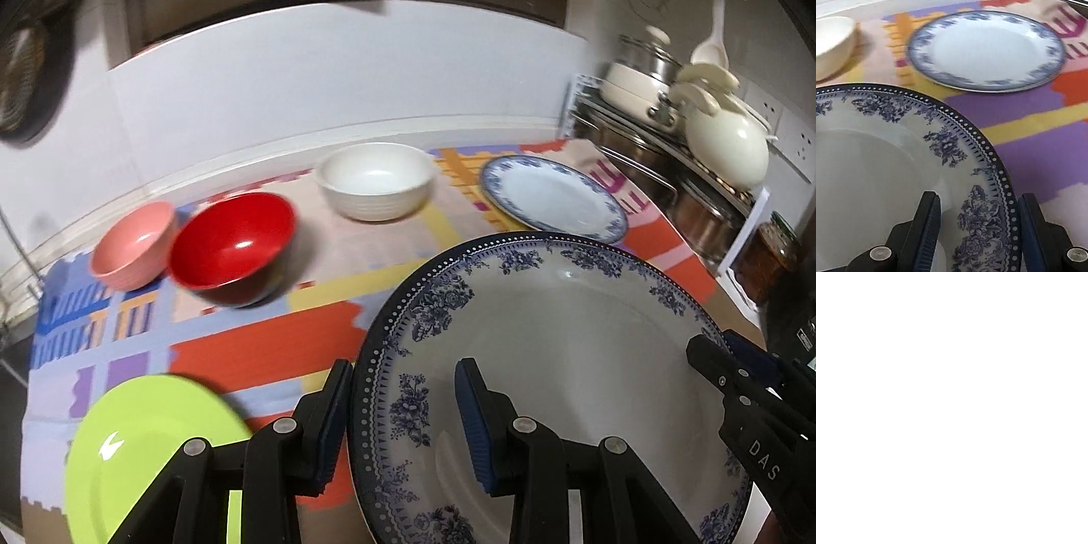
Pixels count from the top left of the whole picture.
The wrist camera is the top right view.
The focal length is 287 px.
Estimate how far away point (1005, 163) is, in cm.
25.4
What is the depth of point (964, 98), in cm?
31.7
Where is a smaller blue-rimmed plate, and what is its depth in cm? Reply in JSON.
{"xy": [986, 50], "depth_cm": 38.8}
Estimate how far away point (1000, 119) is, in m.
0.294
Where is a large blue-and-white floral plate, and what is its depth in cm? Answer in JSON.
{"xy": [825, 176], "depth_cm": 14.5}
